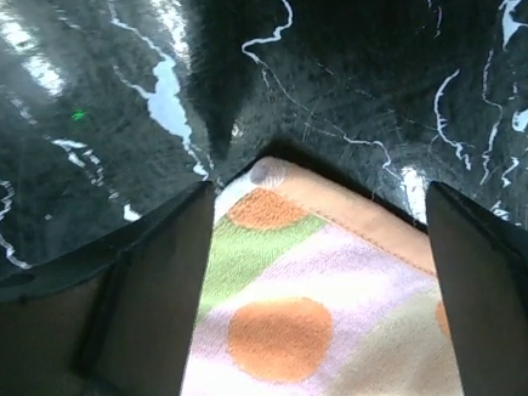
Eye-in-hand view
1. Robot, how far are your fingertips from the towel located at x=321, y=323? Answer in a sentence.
The gap is 3.6 in.
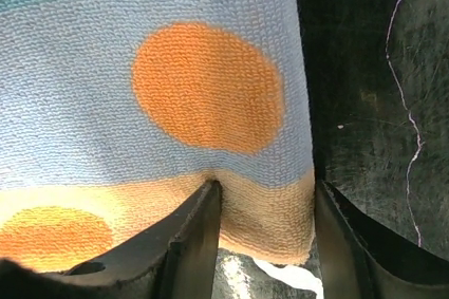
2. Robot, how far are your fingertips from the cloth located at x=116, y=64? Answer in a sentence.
The gap is 2.6 in.
